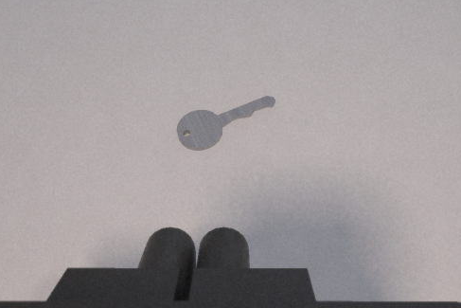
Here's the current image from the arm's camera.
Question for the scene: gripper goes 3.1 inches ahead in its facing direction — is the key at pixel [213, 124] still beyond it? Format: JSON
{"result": true}
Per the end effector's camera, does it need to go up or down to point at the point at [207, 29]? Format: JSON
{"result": "up"}
